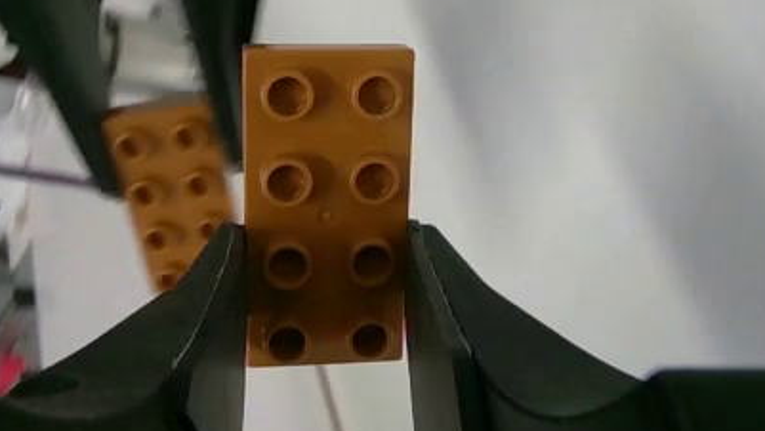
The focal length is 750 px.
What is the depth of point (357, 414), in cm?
42.4
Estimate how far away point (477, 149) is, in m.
0.38
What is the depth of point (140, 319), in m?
0.09
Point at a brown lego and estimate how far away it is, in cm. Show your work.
Position in the image: (323, 111)
Edges: (328, 48), (328, 363)
Span in pixels = 363 - 48 = 315 px
Actual span ~ 6.3 cm
Distance = focal length * actual span / span in pixels = 750 * 6.3 / 315 = 15.0 cm
